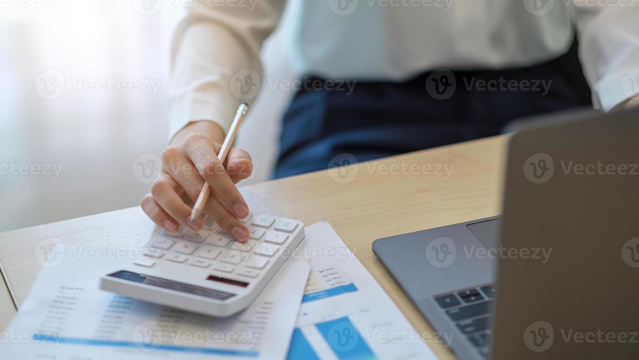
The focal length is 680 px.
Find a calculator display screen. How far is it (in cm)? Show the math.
Position in the image: (170, 285)
Opposite edges: (106, 275), (232, 297)
Size in the image = √((232 - 106)² + (297 - 275)²) = 128 px
Physical size ≈ 11.9 cm
Depth = focal length · physical size / size in the image = 680 · 11.9 / 128 = 63.2 cm
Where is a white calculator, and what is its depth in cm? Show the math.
Position in the image: (209, 265)
Opposite edges: (101, 288), (303, 238)
Size in the image = √((303 - 101)² + (288 - 238)²) = 208 px
Physical size ≈ 20.1 cm
Depth = focal length · physical size / size in the image = 680 · 20.1 / 208 = 65.7 cm
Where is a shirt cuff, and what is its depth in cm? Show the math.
Position in the image: (200, 111)
Opposite edges: (170, 113), (236, 108)
Size in the image = √((236 - 170)² + (113 - 108)²) = 66 px
Physical size ≈ 9.1 cm
Depth = focal length · physical size / size in the image = 680 · 9.1 / 66 = 93.8 cm
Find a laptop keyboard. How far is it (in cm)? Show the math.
Position in the image: (472, 314)
Opposite edges: (461, 291), (489, 353)
Size in the image = √((489 - 461)² + (353 - 291)²) = 68 px
Physical size ≈ 6.2 cm
Depth = focal length · physical size / size in the image = 680 · 6.2 / 68 = 62.0 cm
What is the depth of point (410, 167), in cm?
90.0
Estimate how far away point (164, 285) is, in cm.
63.6
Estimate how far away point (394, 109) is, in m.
1.11
